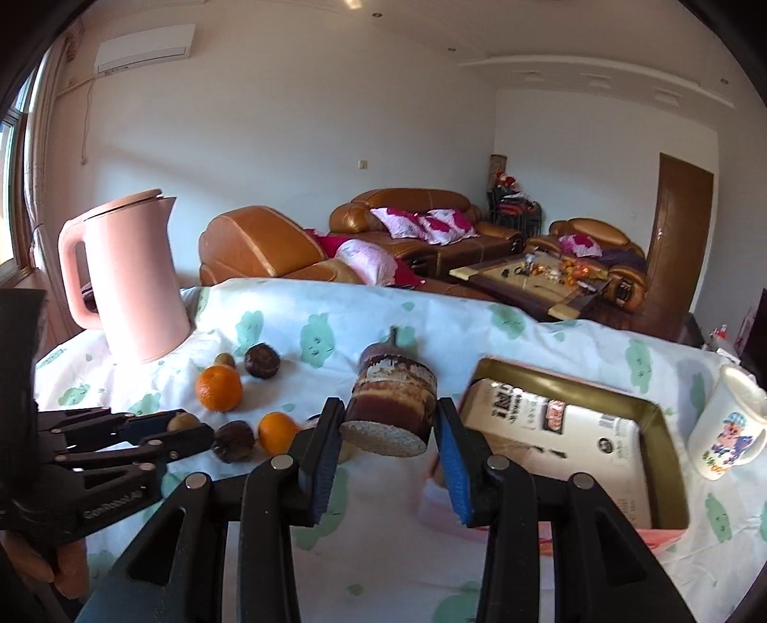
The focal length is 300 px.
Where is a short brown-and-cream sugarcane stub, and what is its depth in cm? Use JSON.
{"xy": [393, 408], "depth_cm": 9.7}
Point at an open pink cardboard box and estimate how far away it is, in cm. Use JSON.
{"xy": [566, 441], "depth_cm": 21.6}
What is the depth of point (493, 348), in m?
0.282
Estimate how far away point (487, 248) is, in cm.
273.5
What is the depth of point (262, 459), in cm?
20.1
